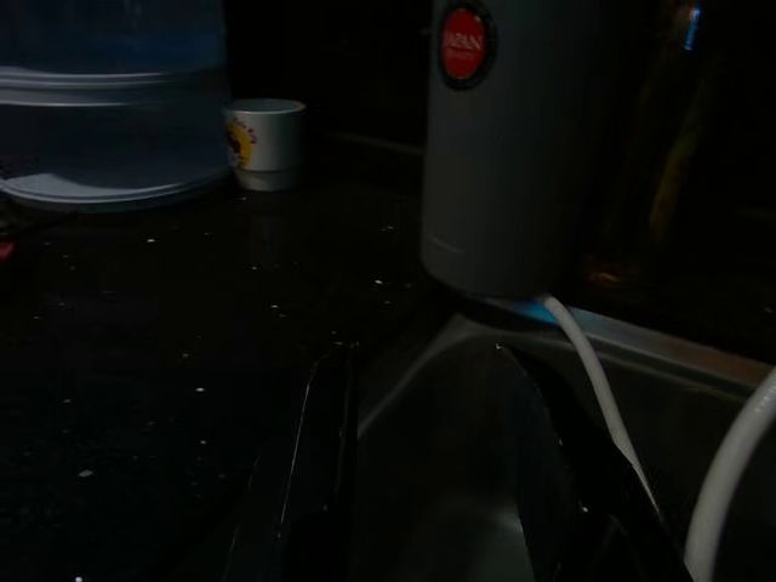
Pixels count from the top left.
1. Suppose the robot picks up the white tube at (753, 421), then the small cup at (262, 126). Which way does its hand move between the picks, right or left?
left
2. Would the small cup at (262, 126) appear on the right or left if this photo were shown mirrored?
right
3. Suppose the lens is sharp at the distance of the white tube at (753, 421). Is the small cup at (262, 126) blurry from being behind the focus or in front of the focus?
behind the focus
4. In a depth map from this camera where larger values mean farther, would the small cup at (262, 126) have a larger value than the white tube at (753, 421)?
yes
